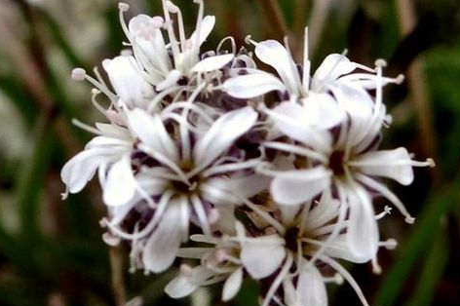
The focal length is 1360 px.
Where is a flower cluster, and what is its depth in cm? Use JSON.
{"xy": [241, 162], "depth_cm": 8.2}
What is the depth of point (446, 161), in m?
0.136
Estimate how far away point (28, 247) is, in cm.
13.0
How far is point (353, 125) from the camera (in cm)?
8.3
